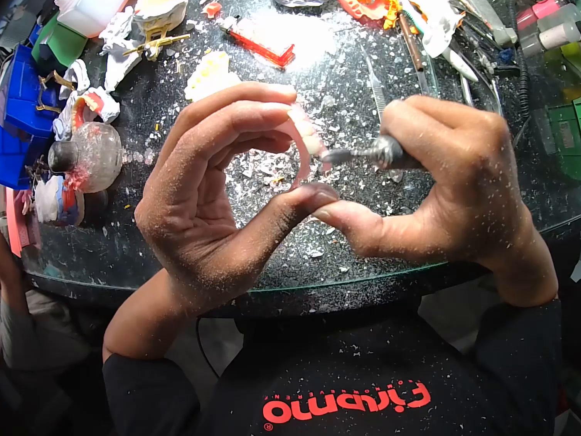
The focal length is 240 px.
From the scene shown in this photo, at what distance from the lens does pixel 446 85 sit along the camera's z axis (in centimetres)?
18.0

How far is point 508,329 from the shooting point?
0.488 feet

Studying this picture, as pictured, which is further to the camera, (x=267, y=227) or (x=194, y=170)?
(x=267, y=227)

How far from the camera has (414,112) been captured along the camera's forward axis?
0.09 m

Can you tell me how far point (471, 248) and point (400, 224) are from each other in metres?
0.04

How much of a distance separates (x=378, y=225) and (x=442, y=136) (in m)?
0.05

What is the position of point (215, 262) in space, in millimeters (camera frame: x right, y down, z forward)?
(-37, 22, 111)

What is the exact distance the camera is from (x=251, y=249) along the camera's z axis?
11.2cm

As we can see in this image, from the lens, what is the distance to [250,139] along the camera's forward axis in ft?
0.40

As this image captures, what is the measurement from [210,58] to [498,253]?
0.27m

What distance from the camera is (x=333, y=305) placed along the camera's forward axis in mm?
227

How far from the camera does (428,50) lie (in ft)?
0.52

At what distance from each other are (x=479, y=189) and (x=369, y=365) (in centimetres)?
20.2

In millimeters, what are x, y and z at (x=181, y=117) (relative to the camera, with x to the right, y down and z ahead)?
(-50, -44, 91)

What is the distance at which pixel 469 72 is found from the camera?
0.15 meters

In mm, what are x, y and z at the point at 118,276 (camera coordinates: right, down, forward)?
(-222, 76, 237)

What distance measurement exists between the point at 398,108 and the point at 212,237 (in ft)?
0.36

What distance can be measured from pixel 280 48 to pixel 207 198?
0.523 ft

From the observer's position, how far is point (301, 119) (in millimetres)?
94
